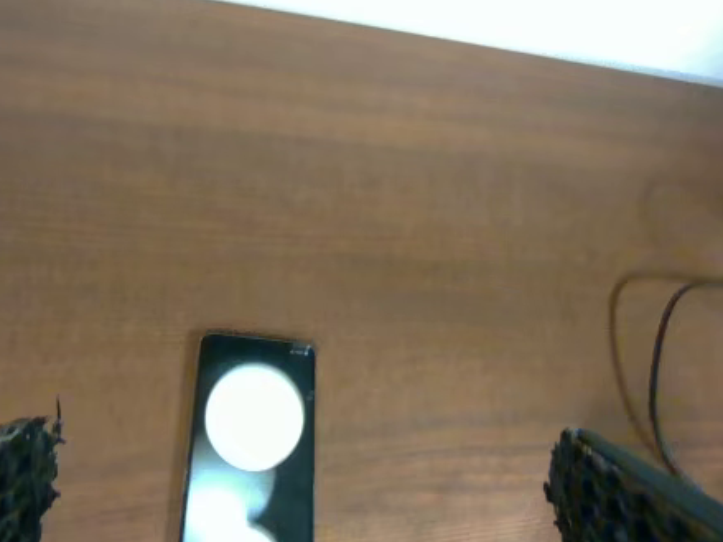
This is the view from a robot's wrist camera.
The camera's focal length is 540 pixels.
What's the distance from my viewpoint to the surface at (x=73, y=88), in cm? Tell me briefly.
Measured from the camera, the surface at (x=73, y=88) is 36.5 centimetres away.
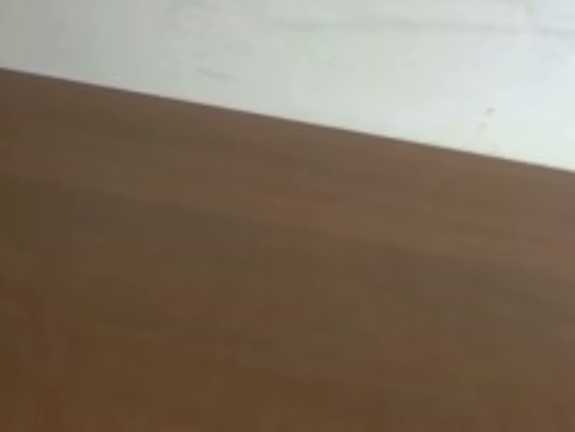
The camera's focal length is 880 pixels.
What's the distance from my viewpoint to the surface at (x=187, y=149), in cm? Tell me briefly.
Measured from the camera, the surface at (x=187, y=149) is 56.3 centimetres away.
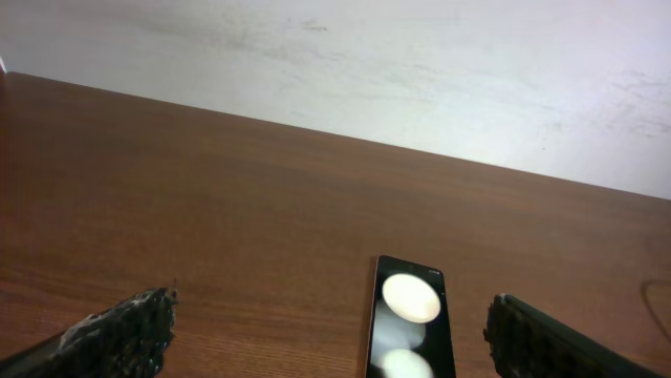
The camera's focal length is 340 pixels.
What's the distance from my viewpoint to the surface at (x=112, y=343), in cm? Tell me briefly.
Measured from the camera, the surface at (x=112, y=343) is 7.0 centimetres away.
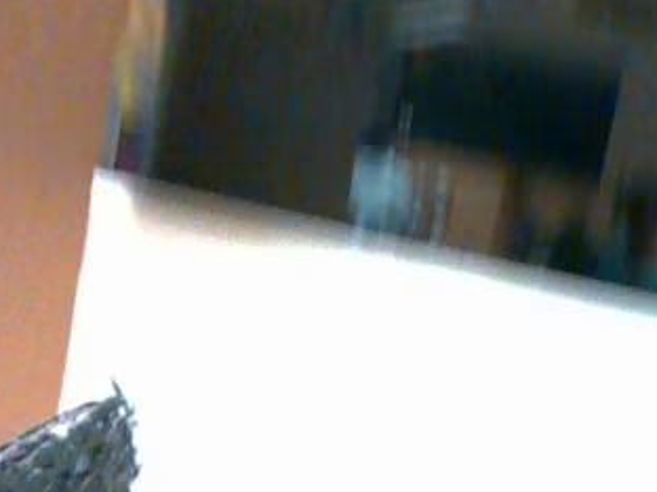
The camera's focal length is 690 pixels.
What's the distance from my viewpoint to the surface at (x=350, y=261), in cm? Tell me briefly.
Measured from the camera, the surface at (x=350, y=261) is 78.8 centimetres away.
